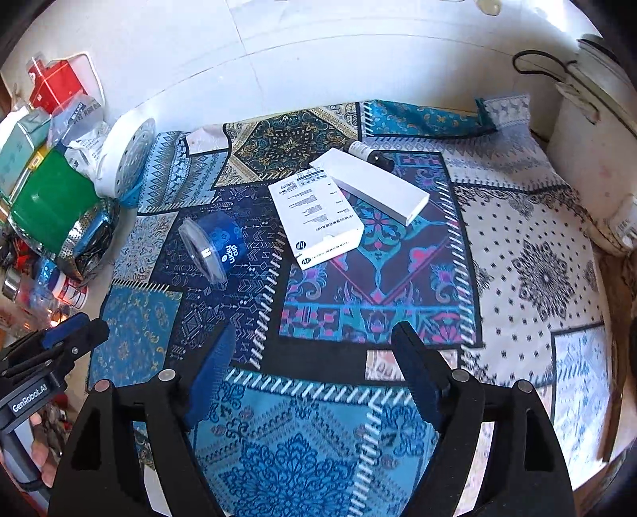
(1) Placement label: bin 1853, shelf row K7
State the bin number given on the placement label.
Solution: Bin 1853
(2) What distance is the patchwork cloth at column 518, row 255 from the camera at in mm? Tell me briefly.
Solution: Roughly 208 mm.
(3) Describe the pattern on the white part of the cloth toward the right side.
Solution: It has small dark dots and a dark, flower-like medallion on a white background.
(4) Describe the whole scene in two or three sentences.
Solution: A patchwork-patterned cloth in blues, white and black is spread over a pale surface, with two white boxes, a dark-capped small bottle and a clear container with a blue label lying on it. Assorted containers and packages are crowded together at the left, and a whitish pot-like vessel stands at the upper right. Black gripper jaws with blue pads reach in from the bottom.
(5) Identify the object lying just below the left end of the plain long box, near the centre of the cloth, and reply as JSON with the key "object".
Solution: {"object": "white box with printed text"}
(6) Camera distance of the white printed box at column 317, row 217 in mm? Tell me briefly.
Solution: Maybe 247 mm.
(7) The longer plain white box at column 376, row 186: less than 400 mm from camera? True or false?
Solution: True
